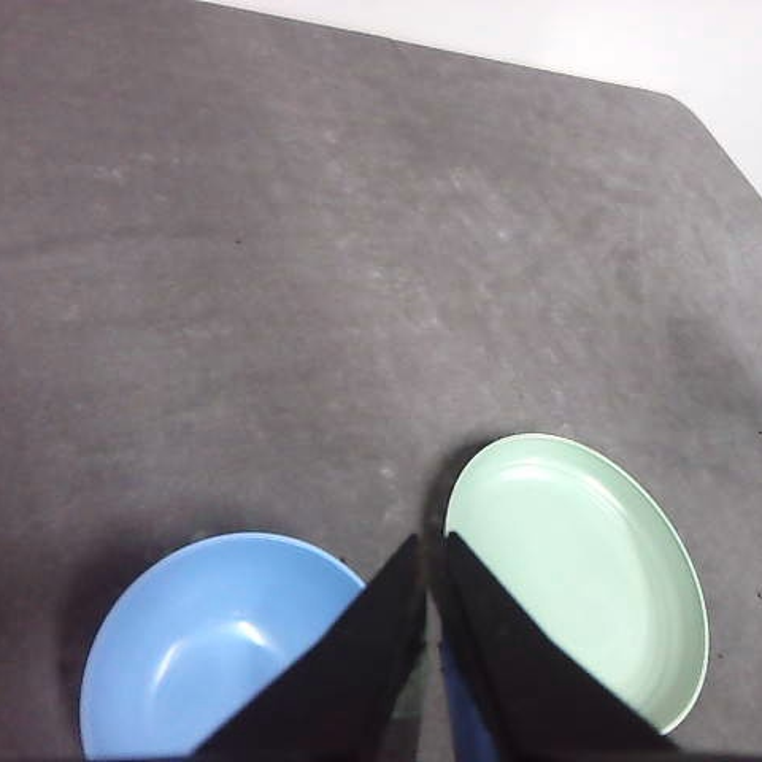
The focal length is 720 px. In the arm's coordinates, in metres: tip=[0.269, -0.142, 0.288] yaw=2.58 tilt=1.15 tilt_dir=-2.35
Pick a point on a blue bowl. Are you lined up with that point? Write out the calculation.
Blue bowl: at (210, 637)
Going straight down, the gripper lands: below the image
Gap right in the image ~ -0.002 m
Gap up in the image ~ 0.084 m
Image right, in the arm's axes = (cos(yaw), sin(yaw)) = (cos(2.58), sin(2.58)) = (-0.846, 0.533)
Image up, in the arm's axes = (-sin(yaw), cos(yaw)) = (-0.533, -0.846)
Move = gap right * image right + gap up * image up = -0.002 * (-0.846, 0.533) + 0.084 * (-0.533, -0.846) = (-0.043, -0.072) m
Target = tip + move = (0.269, -0.142) + (-0.043, -0.072) = (0.226, -0.214) m
Length of the move = sqrt((-0.043)**2 + (-0.072)**2) = 0.084 m
Lined up (within 0.02 m)? 0.084 >= 0.02, so no
